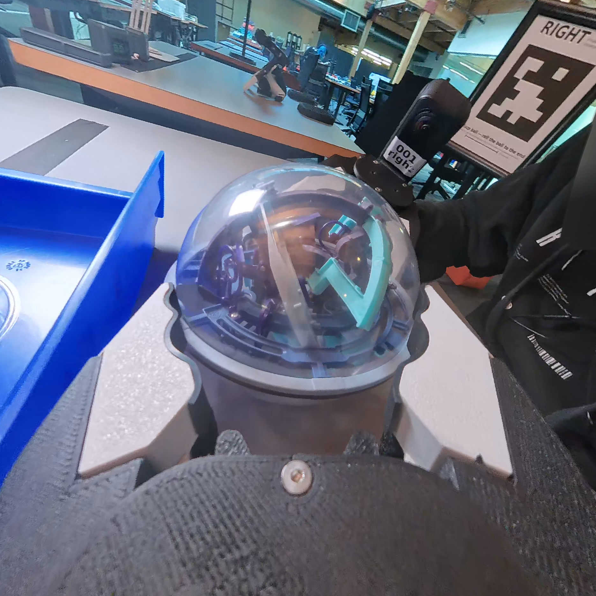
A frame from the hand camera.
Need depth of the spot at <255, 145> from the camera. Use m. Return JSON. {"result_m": 0.665}
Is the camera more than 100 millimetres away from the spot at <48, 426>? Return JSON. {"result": false}
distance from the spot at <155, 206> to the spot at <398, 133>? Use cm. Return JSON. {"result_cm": 24.5}
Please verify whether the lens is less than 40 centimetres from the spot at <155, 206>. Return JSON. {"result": true}
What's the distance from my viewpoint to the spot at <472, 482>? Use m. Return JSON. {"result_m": 0.053}
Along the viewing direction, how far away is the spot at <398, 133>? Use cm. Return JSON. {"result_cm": 25.2}
